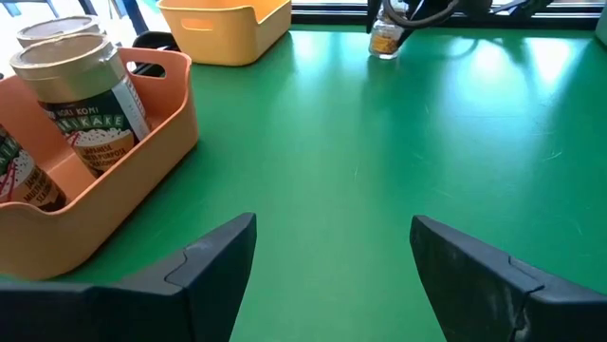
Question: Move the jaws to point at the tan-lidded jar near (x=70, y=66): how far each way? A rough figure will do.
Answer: Go 0.15 metres to the left and 0.05 metres up.

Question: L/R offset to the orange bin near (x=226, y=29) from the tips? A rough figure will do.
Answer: For the orange bin near (x=226, y=29): 0.11 metres to the left.

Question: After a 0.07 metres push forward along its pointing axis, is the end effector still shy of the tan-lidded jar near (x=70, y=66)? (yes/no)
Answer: yes

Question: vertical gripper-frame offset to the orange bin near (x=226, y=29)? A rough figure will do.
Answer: Offset is 0.10 metres up.

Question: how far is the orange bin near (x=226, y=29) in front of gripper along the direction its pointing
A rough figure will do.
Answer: 0.33 metres from the fingertips.

